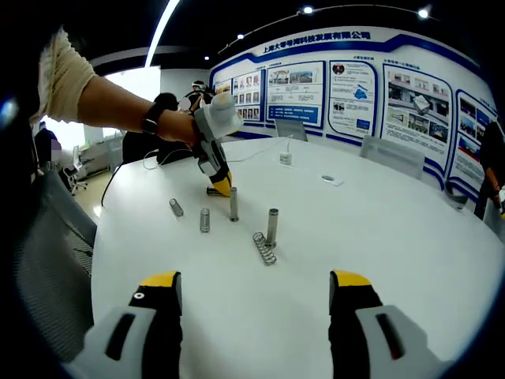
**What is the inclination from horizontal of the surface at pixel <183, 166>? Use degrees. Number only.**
0

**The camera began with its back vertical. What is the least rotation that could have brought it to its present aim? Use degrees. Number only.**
25

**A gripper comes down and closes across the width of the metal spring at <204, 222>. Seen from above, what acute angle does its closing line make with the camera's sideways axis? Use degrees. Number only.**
11

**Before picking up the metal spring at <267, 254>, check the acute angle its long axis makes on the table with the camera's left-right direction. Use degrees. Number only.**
74

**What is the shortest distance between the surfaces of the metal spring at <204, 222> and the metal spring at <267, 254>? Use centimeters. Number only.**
6.9

